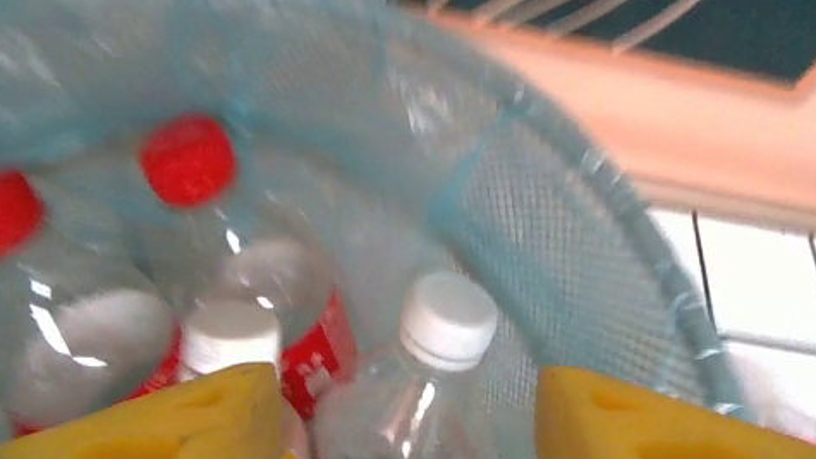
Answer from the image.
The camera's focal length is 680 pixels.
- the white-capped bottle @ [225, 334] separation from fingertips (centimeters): 13
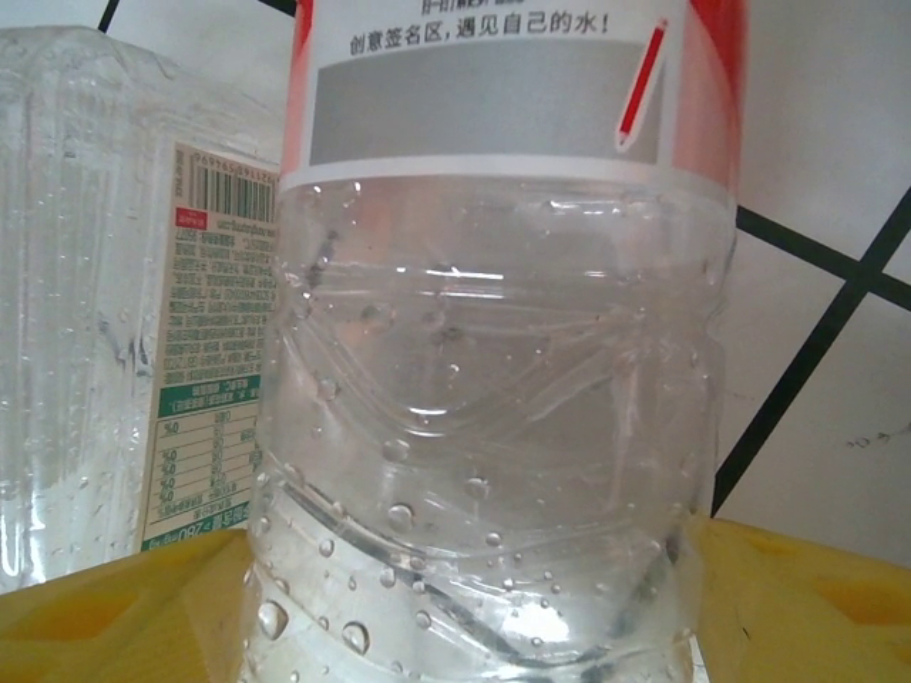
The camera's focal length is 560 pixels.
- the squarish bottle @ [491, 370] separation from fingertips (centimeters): 3
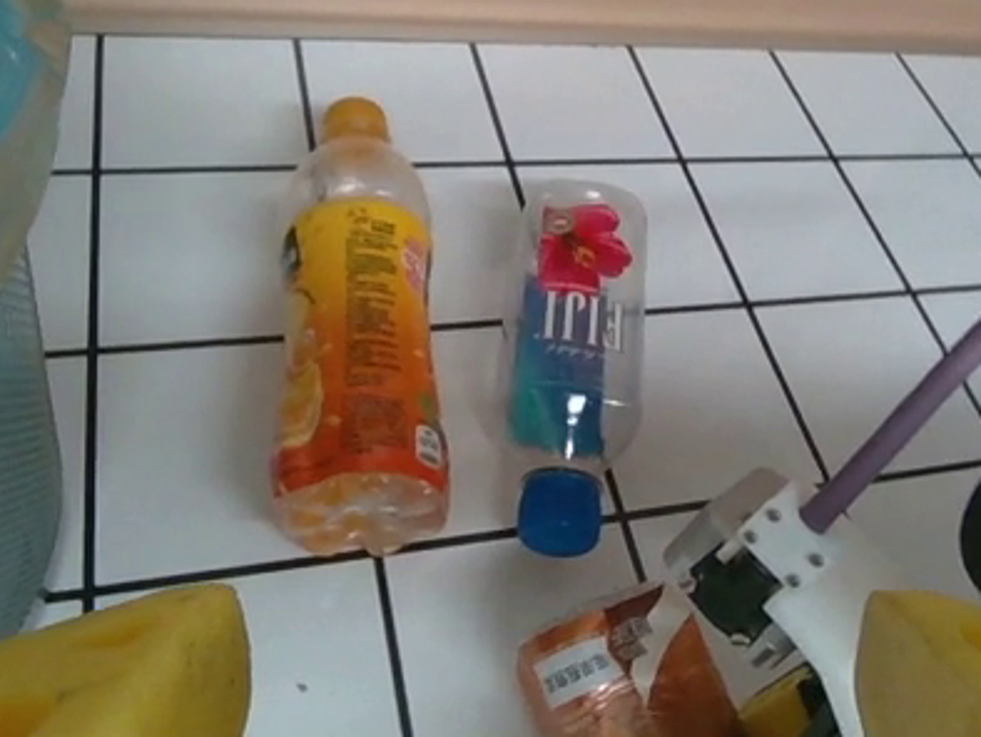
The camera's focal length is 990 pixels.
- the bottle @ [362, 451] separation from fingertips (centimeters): 24
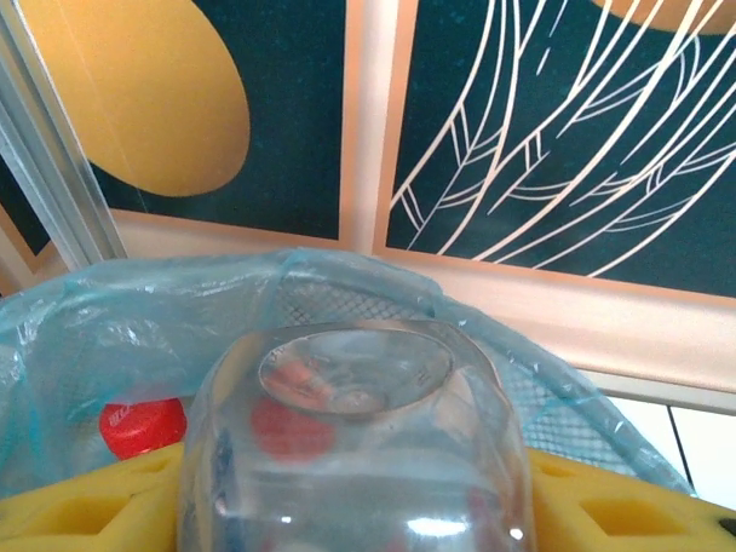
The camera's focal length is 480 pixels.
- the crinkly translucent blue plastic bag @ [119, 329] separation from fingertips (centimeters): 10
